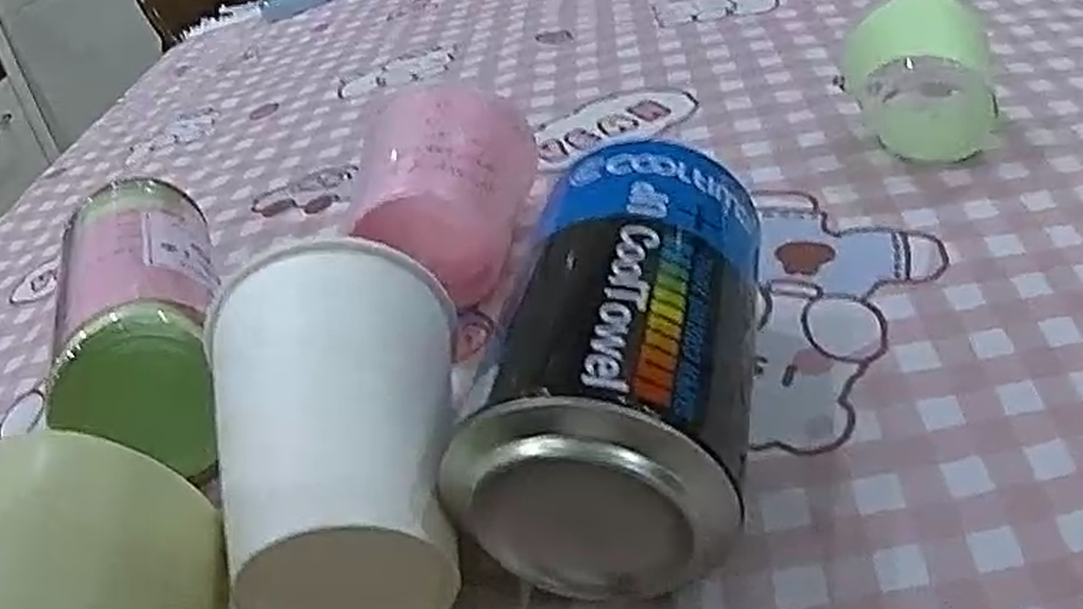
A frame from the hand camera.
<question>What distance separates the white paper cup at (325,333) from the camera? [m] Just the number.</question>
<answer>0.211</answer>
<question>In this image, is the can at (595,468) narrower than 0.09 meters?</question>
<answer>Yes.</answer>
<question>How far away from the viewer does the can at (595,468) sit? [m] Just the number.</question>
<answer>0.168</answer>
